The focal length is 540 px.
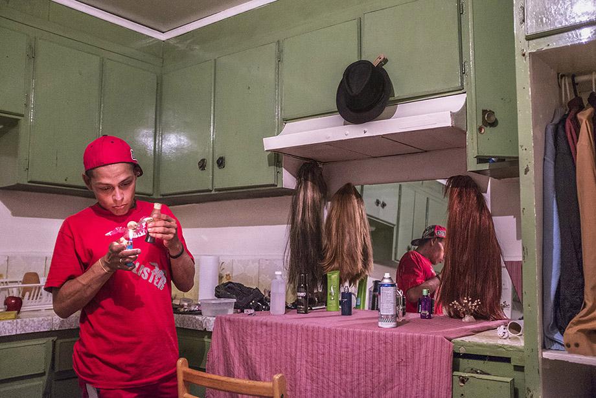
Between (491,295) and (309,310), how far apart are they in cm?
95

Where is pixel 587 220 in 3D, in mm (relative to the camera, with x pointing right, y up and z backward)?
(955, -69, -1785)

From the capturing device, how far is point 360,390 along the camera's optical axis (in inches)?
86.0

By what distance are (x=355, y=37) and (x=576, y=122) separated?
129 cm

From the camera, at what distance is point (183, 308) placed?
10.3 feet

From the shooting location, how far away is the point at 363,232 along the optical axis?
308 cm

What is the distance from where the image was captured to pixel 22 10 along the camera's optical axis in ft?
10.7

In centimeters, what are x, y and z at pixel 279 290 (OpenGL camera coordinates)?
(-10, -48, -281)

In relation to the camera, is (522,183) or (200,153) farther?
(200,153)

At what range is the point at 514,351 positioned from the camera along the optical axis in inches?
76.6

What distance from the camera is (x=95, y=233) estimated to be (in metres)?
2.23

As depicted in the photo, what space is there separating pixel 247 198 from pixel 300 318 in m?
1.28

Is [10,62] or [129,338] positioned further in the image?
[10,62]

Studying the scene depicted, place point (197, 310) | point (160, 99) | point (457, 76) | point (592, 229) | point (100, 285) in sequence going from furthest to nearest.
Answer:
point (160, 99) → point (197, 310) → point (457, 76) → point (100, 285) → point (592, 229)

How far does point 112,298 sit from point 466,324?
153 centimetres

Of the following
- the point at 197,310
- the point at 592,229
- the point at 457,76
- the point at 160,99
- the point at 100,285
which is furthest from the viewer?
the point at 160,99

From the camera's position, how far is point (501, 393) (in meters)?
1.93

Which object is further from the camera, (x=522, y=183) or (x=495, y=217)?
(x=495, y=217)

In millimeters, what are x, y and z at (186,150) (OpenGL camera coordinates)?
(-743, 323, -3617)

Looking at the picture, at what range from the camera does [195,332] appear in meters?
2.98

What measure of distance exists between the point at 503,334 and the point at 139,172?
5.44 ft

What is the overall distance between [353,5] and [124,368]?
2105mm

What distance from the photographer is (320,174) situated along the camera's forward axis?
3.23 m
